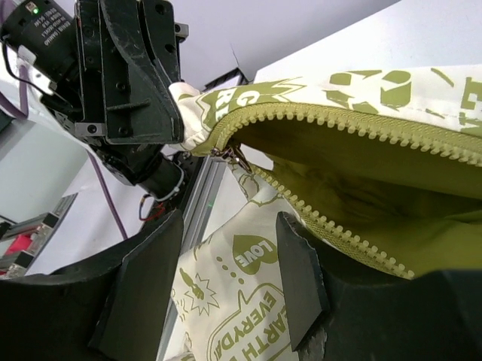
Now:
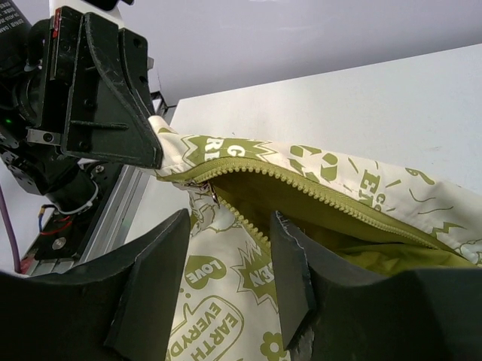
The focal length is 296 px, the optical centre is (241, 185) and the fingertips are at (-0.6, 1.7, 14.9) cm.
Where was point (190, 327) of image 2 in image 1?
[243, 318]
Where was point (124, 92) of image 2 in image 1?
[143, 64]
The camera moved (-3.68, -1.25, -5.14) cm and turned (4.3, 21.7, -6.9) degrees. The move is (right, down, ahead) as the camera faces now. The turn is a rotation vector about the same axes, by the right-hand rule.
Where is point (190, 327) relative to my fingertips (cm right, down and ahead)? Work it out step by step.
Match in image 1: (243, 318)
Lens distortion: small
Without the rotation = (243, 318) rotated by (-4.3, -21.7, 6.9) degrees = (103, 351)
Shift in x = 103 - 190 = -87 px
Pixels from centre = 103 - 241 = -138 px
Depth = (focal length × move right - pixels from centre × move ahead) / shift = (296 × (-3.68) - (-138) × (-5.14)) / (-87) = (-1089.28 - 709.32) / (-87) = -1798.6 / (-87) = 20.7 cm
Right of the camera ≈ -3.6 cm
Down from the camera ≈ 10.1 cm
Offset = (right, down, depth) - fingertips = (-3.6, 10.1, 20.7) - (-0.6, 1.7, 14.9) = (-3.0, 8.4, 5.8) cm
Would closing now pinch that exact spot? no
